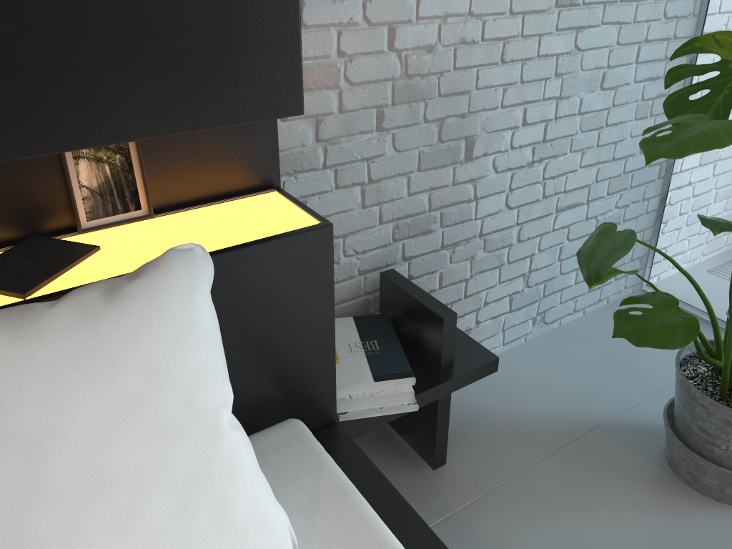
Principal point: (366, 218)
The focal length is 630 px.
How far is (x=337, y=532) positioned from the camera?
0.91 metres

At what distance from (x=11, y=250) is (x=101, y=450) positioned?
0.42m

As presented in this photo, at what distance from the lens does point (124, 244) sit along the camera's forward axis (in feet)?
3.32

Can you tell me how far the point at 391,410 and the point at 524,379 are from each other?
2.39ft

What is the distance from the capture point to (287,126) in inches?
51.7

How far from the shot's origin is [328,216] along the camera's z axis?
1.46m

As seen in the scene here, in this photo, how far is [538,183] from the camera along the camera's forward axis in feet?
6.04

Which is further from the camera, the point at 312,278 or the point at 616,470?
the point at 616,470

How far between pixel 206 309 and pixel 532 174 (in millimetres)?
1207

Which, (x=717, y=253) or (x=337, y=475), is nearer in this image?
(x=337, y=475)

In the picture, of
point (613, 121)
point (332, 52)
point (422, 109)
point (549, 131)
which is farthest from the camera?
point (613, 121)

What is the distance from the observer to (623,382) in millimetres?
1900

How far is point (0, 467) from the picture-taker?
0.67m

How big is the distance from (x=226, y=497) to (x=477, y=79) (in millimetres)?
1139

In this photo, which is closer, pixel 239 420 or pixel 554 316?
pixel 239 420

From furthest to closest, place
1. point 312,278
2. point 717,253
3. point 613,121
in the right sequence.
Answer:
point 717,253, point 613,121, point 312,278

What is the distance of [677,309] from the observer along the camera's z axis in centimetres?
154

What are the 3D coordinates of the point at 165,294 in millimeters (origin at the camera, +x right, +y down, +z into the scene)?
(-258, 99, 813)

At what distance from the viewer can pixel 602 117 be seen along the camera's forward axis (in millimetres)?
1900

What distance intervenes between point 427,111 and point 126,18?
78cm

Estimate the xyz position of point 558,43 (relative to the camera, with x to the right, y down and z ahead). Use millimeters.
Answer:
(513, -466, 1682)

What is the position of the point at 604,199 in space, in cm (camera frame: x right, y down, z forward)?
(78, -6, 206)

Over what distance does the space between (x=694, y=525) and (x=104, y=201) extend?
4.74 feet
